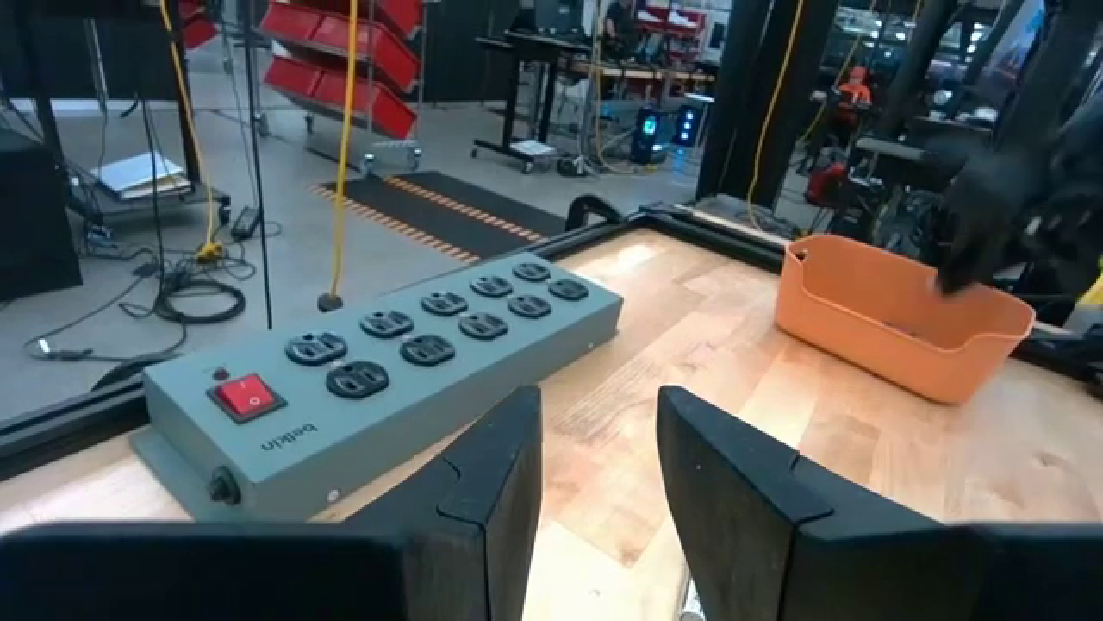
Question: Roughly how long would you say the grey power strip @ x=392, y=370 is? Measure in m.
Answer: Roughly 0.324 metres.

